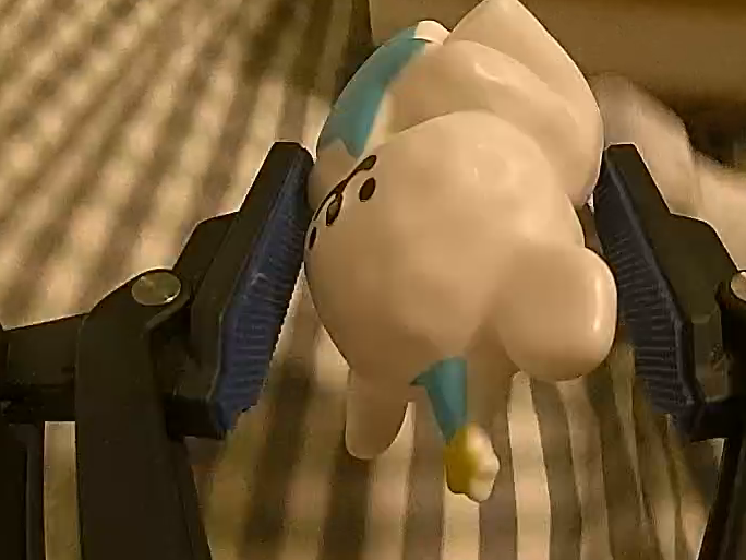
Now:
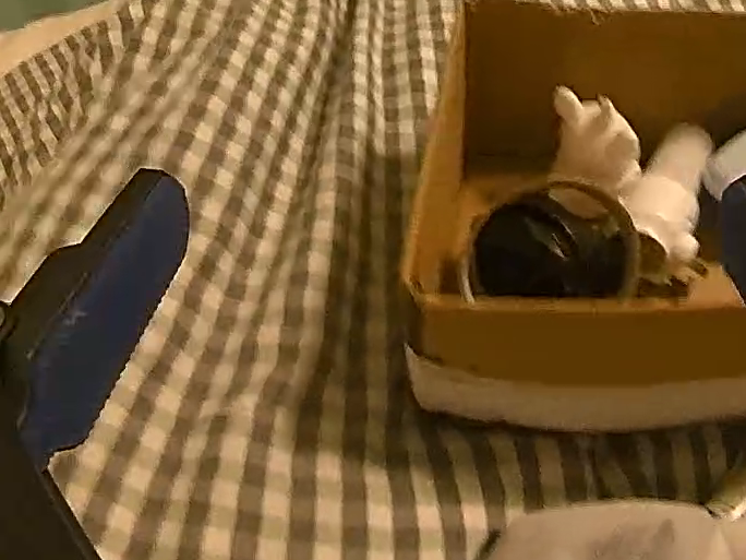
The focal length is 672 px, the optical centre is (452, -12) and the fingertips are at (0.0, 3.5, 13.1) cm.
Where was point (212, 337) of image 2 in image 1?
out of view
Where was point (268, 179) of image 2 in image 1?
out of view
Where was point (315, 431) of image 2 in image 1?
[264, 65]
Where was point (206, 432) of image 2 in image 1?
[159, 52]
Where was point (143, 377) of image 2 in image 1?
[108, 12]
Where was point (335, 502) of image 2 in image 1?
[271, 121]
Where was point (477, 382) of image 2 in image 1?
out of view
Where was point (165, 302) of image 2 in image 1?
out of view
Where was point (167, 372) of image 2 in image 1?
[131, 11]
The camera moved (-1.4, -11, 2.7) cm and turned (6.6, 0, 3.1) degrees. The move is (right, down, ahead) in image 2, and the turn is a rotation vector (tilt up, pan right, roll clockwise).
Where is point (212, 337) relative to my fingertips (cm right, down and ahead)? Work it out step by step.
Match in image 1: out of view, so can't triangulate
Depth: about 24.5 cm
Right of the camera: about -10.2 cm
Down from the camera: about 14.8 cm
Offset = (right, down, depth) - fingertips = (-10.2, 14.8, 24.5) - (0.0, 3.5, 13.1) = (-10.2, 11.3, 11.4) cm
Between the fingers? no
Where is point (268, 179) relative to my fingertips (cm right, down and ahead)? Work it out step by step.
Match in image 1: out of view, so can't triangulate
Depth: about 33.2 cm
Right of the camera: about -9.6 cm
Down from the camera: about 10.0 cm
Offset = (right, down, depth) - fingertips = (-9.6, 10.0, 33.2) - (0.0, 3.5, 13.1) = (-9.6, 6.5, 20.1) cm
Between the fingers? no
